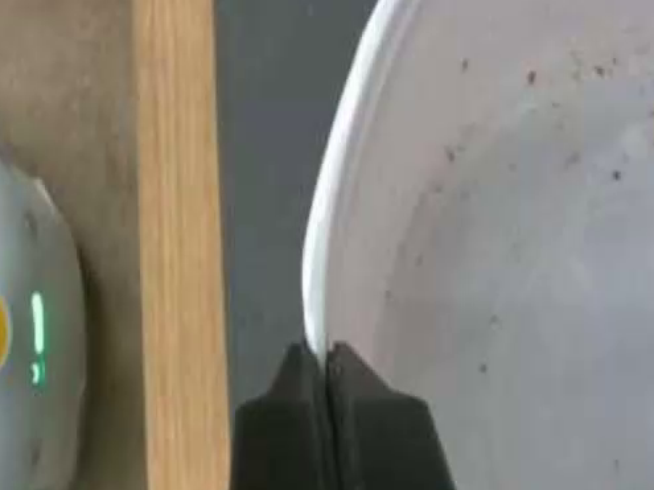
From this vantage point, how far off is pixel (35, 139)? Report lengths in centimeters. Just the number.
106.2
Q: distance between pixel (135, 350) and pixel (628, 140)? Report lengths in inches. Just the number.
36.2
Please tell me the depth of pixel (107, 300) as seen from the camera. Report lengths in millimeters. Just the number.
1024
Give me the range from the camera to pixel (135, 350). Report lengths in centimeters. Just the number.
101.4
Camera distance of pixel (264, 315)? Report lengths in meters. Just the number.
0.232
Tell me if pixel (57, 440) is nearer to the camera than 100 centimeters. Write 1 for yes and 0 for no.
1
